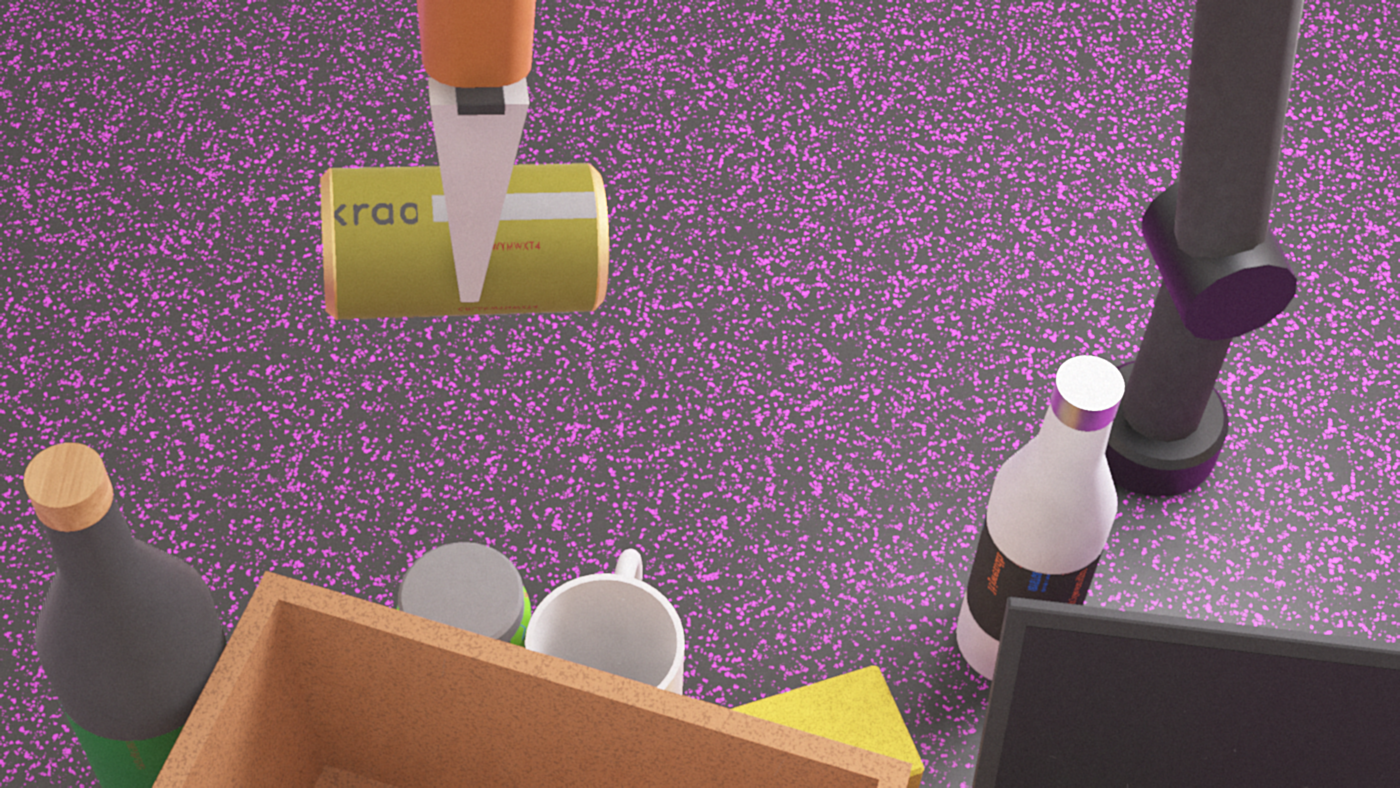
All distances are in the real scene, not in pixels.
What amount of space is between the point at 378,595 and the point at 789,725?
0.24 meters

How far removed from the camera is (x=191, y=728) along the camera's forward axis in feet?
2.80

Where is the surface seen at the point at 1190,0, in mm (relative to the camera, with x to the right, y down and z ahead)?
(339, -272, 1388)

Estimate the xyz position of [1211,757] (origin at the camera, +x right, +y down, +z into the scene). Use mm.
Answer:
(228, 162, 894)

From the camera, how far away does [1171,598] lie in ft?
3.62

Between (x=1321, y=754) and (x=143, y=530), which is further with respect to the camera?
(x=143, y=530)

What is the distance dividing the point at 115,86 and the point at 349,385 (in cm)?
29.8

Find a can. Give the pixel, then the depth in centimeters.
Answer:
(414, 249), 85.3 centimeters

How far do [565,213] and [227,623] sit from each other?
35.3 centimetres

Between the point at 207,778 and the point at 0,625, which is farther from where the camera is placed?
the point at 0,625

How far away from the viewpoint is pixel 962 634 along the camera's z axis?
107.1 cm

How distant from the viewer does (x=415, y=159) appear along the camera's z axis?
1281mm

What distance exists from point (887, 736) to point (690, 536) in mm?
172

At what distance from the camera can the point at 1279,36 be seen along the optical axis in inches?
34.16

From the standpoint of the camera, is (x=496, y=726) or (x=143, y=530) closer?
(x=496, y=726)

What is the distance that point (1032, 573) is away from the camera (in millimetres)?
978

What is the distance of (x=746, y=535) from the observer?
1.12 meters

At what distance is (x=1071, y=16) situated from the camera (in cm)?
137.5
